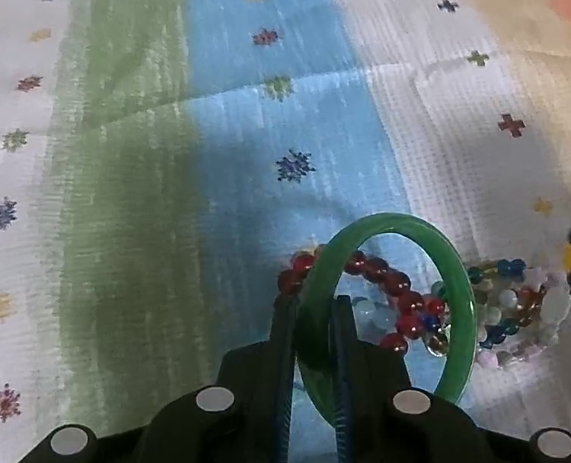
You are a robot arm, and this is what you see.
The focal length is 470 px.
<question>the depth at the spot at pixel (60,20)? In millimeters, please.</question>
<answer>Roughly 339 mm.</answer>
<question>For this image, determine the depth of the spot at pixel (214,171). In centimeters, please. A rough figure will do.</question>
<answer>Roughly 27 cm.</answer>
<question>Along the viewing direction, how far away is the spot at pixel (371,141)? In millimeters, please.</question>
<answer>Roughly 274 mm.</answer>
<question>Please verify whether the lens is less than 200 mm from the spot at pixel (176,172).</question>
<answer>No.</answer>
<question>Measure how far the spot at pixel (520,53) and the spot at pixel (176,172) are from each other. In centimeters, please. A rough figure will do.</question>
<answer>Roughly 26 cm.</answer>
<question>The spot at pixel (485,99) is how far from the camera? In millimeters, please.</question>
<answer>Roughly 282 mm.</answer>
